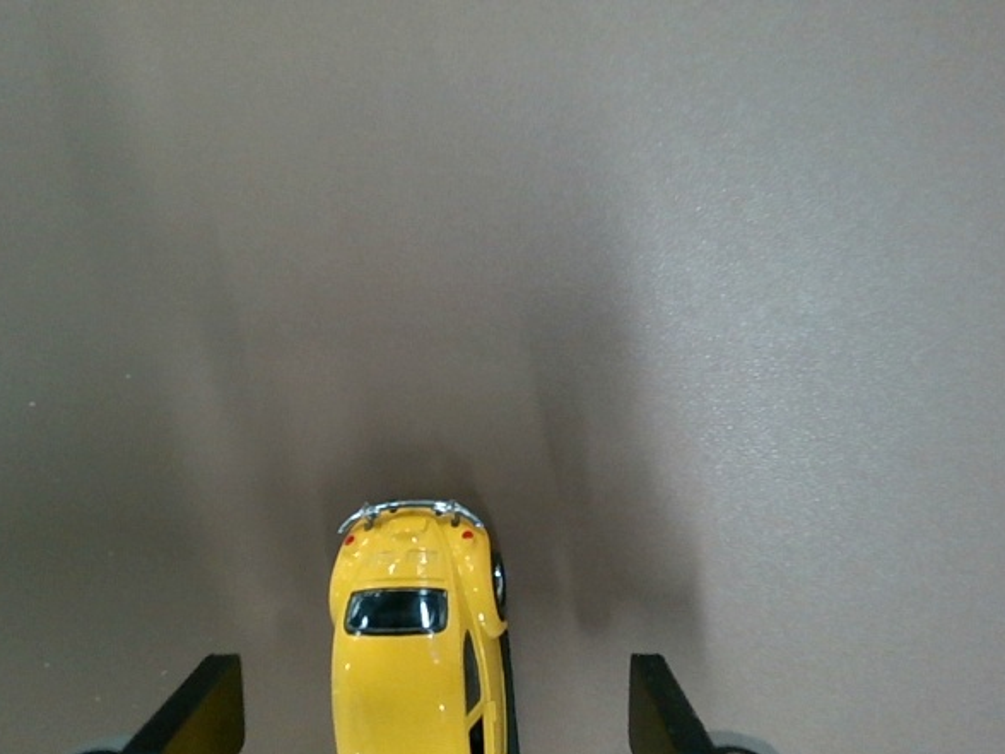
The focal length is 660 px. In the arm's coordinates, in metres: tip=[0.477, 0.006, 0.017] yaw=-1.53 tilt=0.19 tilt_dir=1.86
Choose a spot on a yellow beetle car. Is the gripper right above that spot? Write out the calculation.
Yellow beetle car: pixel (419, 672)
Going straight down, the gripper lands at: (437, 668)
Offset right in the image: about -0.003 m
Offset up in the image: about 0.001 m
Image right, in the arm's axes = (cos(yaw), sin(yaw)) = (cos(-1.53), sin(-1.53)) = (0.041, -0.999)
Image up, in the arm's axes = (-sin(yaw), cos(yaw)) = (0.999, 0.041)
Move = offset right * image right + offset up * image up = -0.003 * (0.041, -0.999) + 0.001 * (0.999, 0.041) = (0.001, 0.003) m
Target = tip + move = (0.477, 0.006) + (0.001, 0.003) = (0.478, 0.009) m
Length of the move = sqrt(0.001^2 + 0.003^2) = 0.003 m
Lined up (within 0.02 m)? 0.003 < 0.02, so yes
